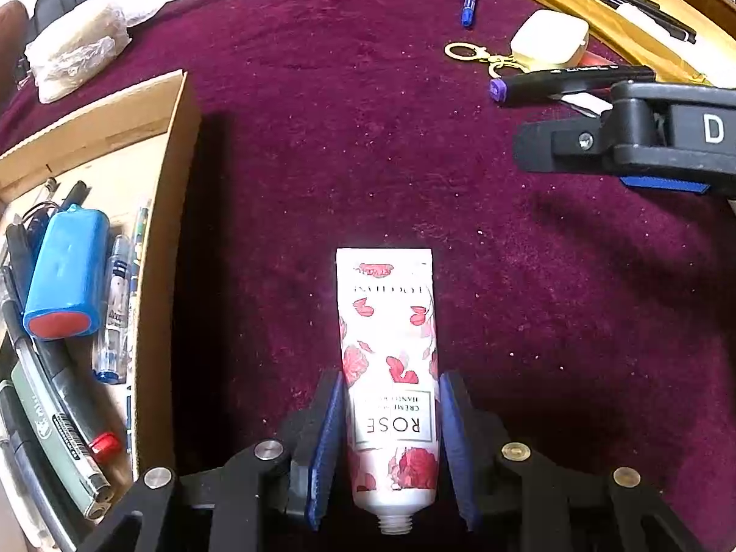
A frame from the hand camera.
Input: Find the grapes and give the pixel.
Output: can't see any grapes
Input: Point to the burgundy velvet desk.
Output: <334, 154>
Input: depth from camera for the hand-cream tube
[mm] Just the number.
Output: 112
